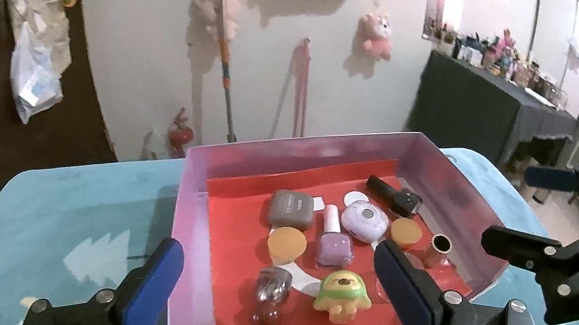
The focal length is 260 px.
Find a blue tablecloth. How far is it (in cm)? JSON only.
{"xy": [68, 239], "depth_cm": 24.0}
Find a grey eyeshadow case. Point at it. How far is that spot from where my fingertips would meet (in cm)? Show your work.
Where the fingertips would meet: at (276, 238), depth ≈ 13.1 cm
Grey eyeshadow case: at (290, 210), depth ≈ 27.6 cm
Forward = object depth − fingertip depth = 27.6 − 13.1 = 14.5 cm
Right of the fingertips ≈ 1.5 cm
Down from the fingertips ≈ 0.8 cm
Distance = √(forward² + right² + down²) = √(14.5² + 1.5² + 0.8²) = 14.6 cm
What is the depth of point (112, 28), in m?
0.90
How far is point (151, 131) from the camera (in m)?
1.27
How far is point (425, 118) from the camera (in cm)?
135.5
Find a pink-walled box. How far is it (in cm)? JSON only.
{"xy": [190, 239], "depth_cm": 23.3}
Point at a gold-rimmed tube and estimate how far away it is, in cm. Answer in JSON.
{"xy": [438, 248], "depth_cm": 22.8}
